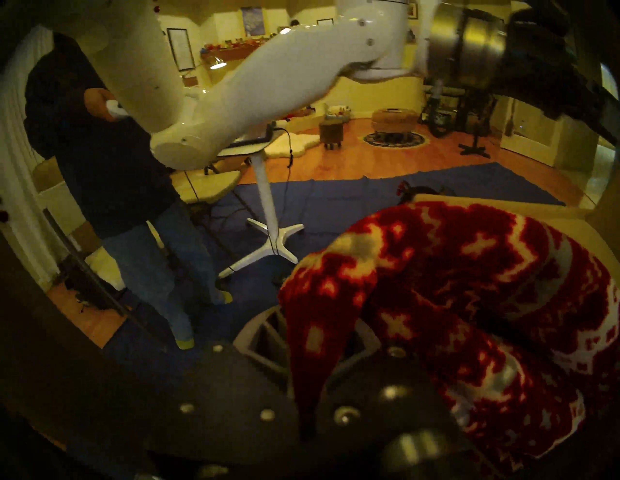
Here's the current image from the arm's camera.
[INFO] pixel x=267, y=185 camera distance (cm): 132.6
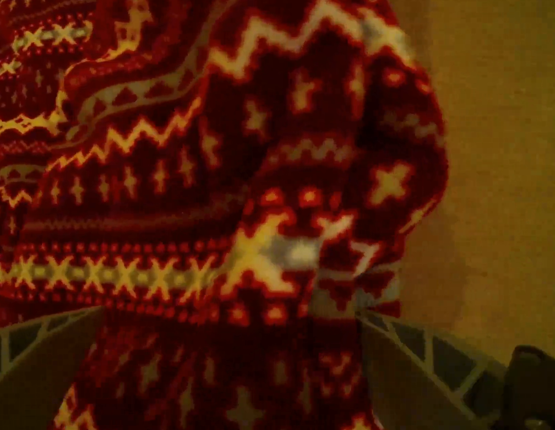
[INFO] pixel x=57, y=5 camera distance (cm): 21.6
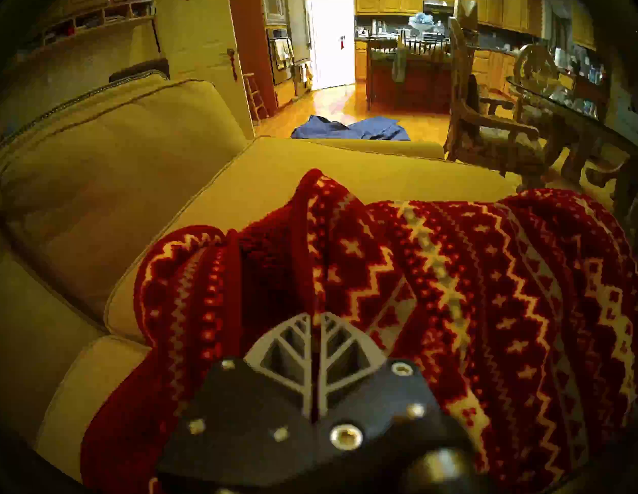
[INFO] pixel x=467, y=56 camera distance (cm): 101.5
